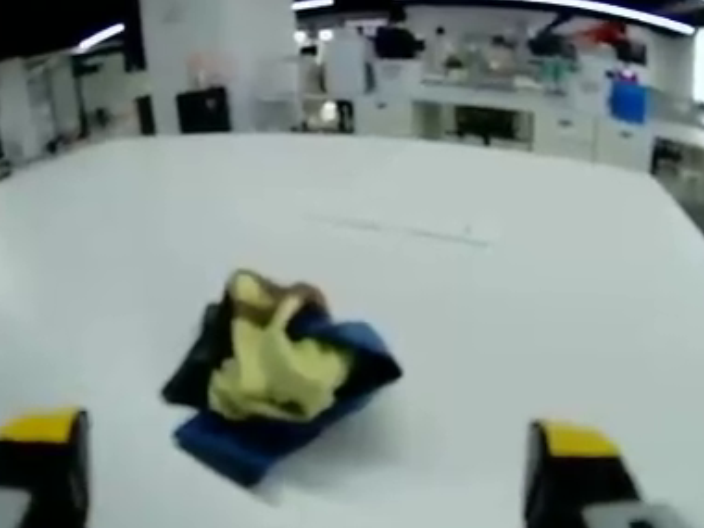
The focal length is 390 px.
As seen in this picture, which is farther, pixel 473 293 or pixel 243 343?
pixel 473 293

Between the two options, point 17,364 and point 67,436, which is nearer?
point 67,436

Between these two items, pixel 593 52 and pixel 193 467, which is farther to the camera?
pixel 593 52

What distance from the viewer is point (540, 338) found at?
1.171 ft

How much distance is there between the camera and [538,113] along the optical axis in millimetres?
2028

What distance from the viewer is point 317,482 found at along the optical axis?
236 millimetres

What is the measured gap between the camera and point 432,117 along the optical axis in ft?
9.024

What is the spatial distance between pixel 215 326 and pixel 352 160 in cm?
71.5

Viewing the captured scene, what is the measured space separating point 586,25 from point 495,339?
7074 mm

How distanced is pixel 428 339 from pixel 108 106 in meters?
6.312

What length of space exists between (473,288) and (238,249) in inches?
12.77

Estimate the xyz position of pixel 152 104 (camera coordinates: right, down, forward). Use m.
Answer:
(-1.759, -1.429, 2.936)

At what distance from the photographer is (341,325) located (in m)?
0.275

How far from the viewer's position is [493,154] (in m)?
0.974

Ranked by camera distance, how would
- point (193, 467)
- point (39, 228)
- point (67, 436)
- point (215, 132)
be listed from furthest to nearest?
point (215, 132)
point (39, 228)
point (193, 467)
point (67, 436)

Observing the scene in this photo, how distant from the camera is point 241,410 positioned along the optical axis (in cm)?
24.7

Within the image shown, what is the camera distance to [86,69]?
4.630m

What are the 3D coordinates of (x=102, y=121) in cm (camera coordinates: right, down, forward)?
(-380.8, -219.6, 480.4)

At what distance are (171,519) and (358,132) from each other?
8.304 feet

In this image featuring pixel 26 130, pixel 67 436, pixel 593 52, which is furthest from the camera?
pixel 593 52

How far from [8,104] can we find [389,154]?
6041 millimetres

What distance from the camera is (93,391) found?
0.951ft

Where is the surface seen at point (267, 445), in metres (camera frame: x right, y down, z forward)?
(-0.055, 0.127, 0.244)
